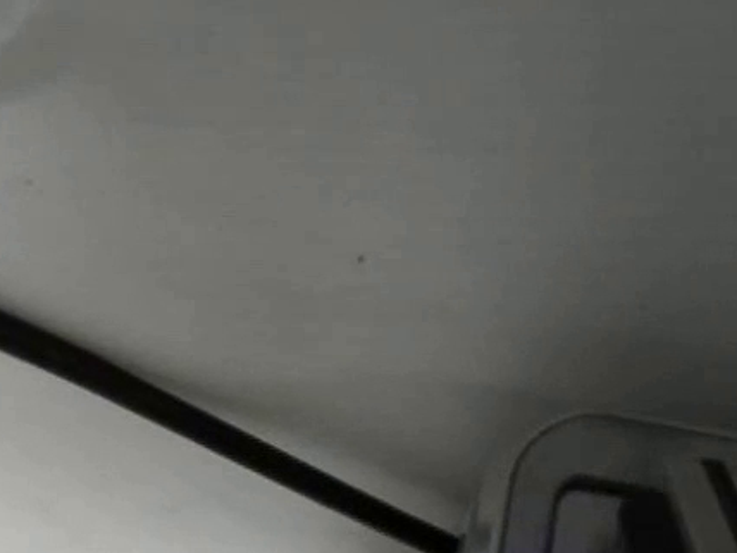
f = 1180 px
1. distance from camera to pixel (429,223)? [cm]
17 centimetres
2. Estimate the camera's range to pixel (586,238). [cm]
16 centimetres
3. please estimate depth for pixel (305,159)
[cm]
16 centimetres
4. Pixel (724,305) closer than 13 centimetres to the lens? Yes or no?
no
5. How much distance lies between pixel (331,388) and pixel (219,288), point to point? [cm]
4 centimetres
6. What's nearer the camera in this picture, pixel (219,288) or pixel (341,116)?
pixel (341,116)
